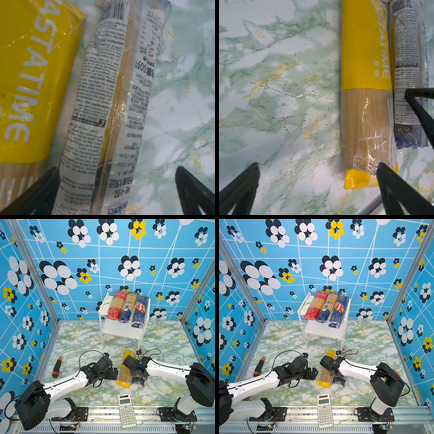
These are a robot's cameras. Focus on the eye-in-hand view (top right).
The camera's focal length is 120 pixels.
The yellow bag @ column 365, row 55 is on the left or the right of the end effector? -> Right for the yellow bag @ column 365, row 55.
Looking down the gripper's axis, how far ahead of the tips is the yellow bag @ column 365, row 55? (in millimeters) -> Approximately 106mm.
